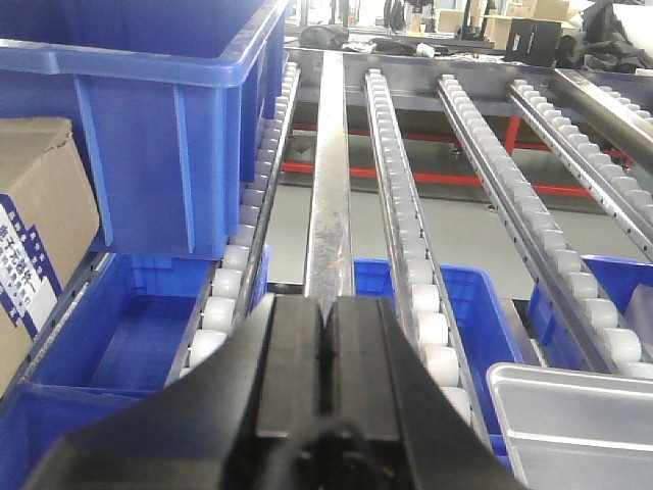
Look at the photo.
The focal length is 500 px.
In this picture, how far from the camera is the point at (110, 366)? No need to be exact. Answer: roughly 1.00 meters
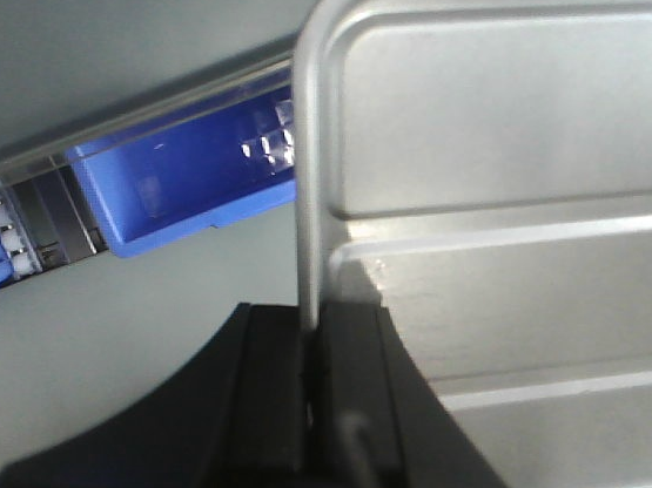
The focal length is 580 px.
In this picture, how far from the camera is the point at (463, 164)? No need to be exact. Answer: roughly 0.14 meters
